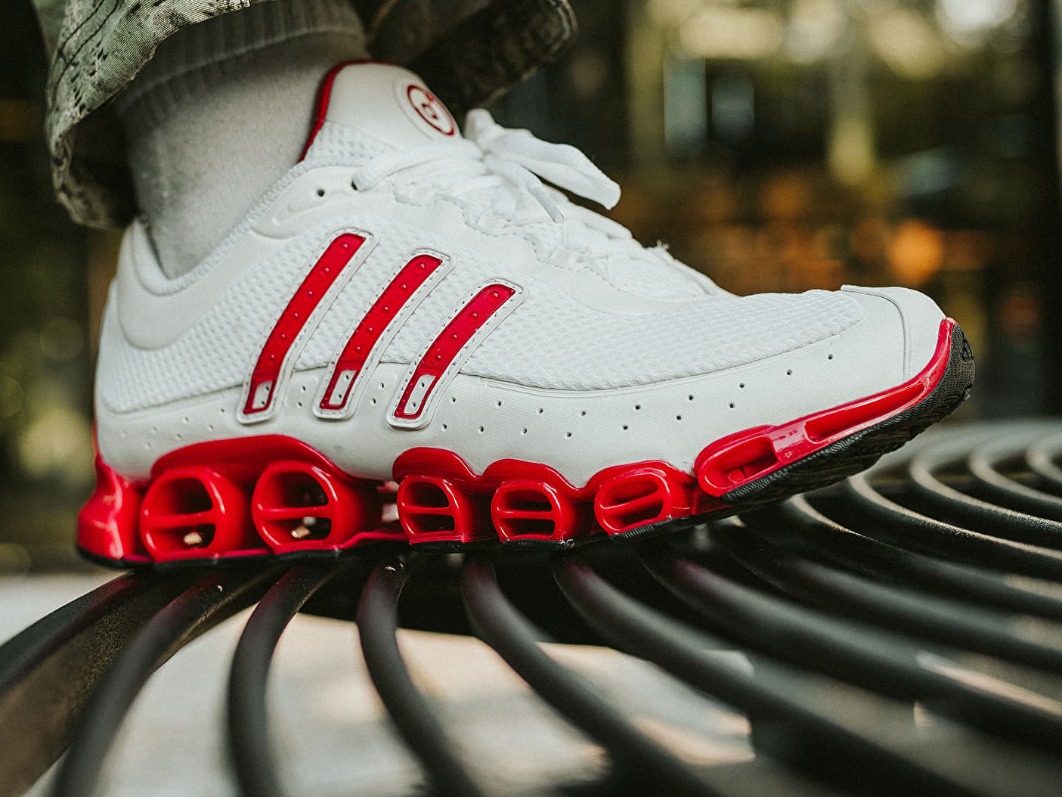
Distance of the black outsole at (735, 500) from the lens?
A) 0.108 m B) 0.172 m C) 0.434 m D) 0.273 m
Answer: C
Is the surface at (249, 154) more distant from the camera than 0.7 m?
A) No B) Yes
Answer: A
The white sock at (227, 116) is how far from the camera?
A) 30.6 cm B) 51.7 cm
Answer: B
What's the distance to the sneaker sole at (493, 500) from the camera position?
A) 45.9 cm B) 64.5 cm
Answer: A
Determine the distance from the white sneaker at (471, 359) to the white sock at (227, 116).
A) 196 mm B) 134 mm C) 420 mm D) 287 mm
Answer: B
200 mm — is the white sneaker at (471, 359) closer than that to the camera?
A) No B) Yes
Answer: A
